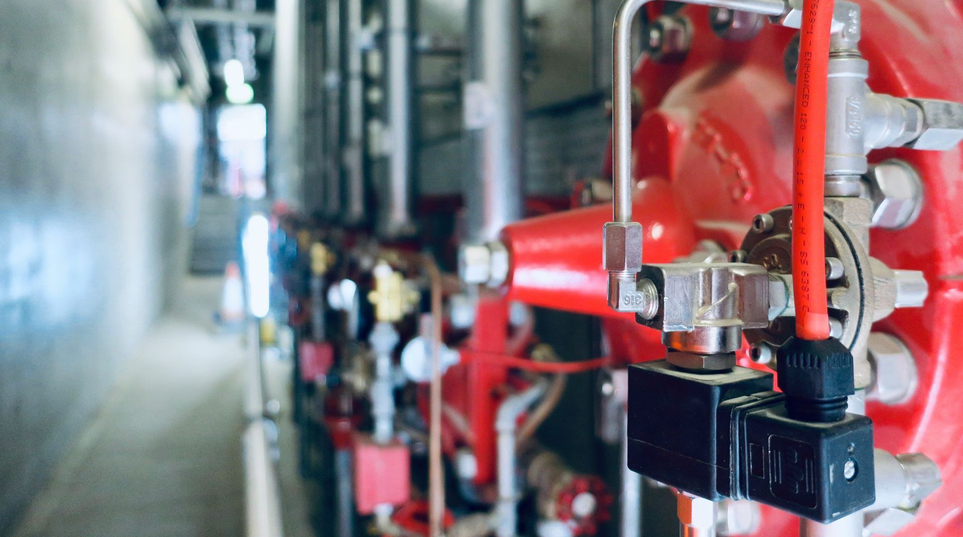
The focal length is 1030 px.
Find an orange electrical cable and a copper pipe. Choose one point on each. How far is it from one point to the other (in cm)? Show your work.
Orange electrical cable: at (535, 365), depth ≈ 106.6 cm
Copper pipe: at (542, 409), depth ≈ 111.1 cm
Offset in the image plane ≈ 5.3 cm
Depth offset = 111.1 - 106.6 = 4.5 cm
Distance = sqrt(offset in the image plane^2 + depth offset^2) = sqrt(5.3^2 + 4.5^2) = 7.0 cm
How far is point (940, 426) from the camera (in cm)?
67.4
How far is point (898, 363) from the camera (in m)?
0.669
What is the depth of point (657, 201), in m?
0.780
